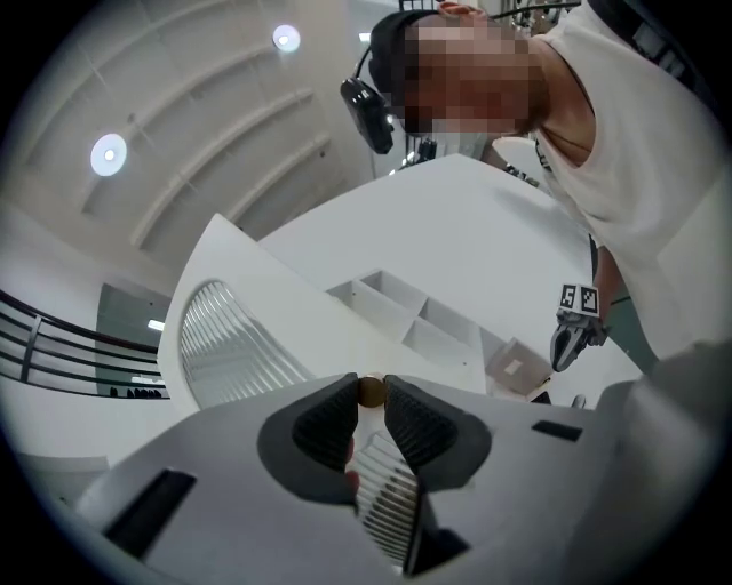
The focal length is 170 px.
### The spot at 328,400 is it farther from camera than the small round knob at 371,391? Return a boolean.
false

### I'd like the distance from the camera to the spot at 418,402. Roughly is fine. Tell me briefly.
Estimated at 7 cm.

### Could you tell me how far apart the small round knob at 371,391 and the spot at 432,425 really are? Roughly is fine. Answer in a sentence.
That's roughly 6 cm.

### Is the gap between the camera and the spot at 472,413 smaller than 4 cm? Return a boolean.
false

### If I'm looking through this camera, how far away is the spot at 432,425? Roughly is fine. Tell me briefly.
Close to 6 cm.

### camera to the spot at 469,413 distance pls
Roughly is fine. Tell me briefly.
Depth: 5 cm.

### The spot at 363,393 from the spot at 472,413, distance? Roughly is fine. Answer in a sentence.
They're about 7 cm apart.

### The spot at 450,399 or the spot at 363,393: which one is nearer the camera? Answer in a sentence.
I'd say the spot at 450,399.

